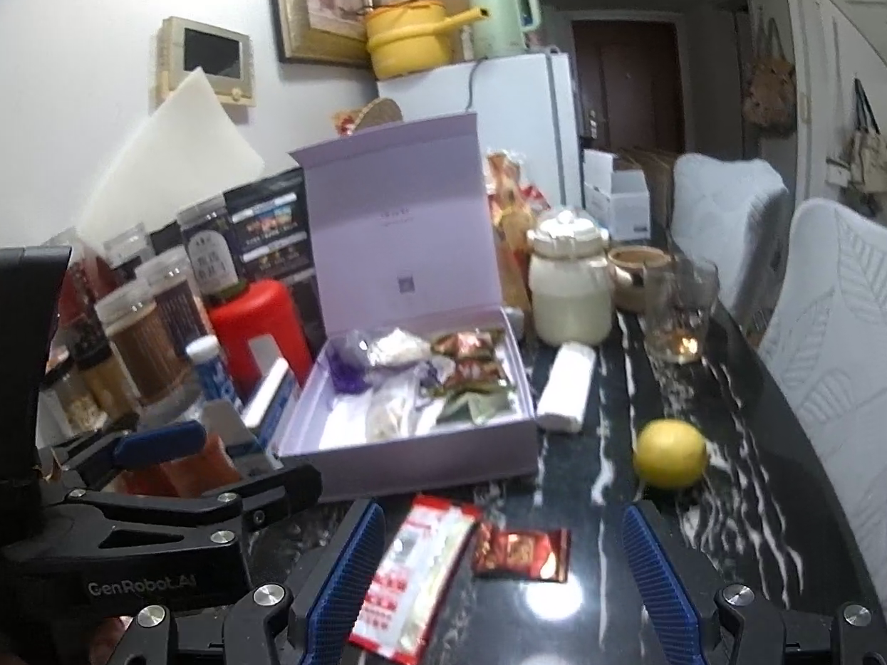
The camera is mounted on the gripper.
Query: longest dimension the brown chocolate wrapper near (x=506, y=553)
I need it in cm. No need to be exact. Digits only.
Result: 7
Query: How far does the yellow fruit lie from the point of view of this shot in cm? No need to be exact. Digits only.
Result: 31
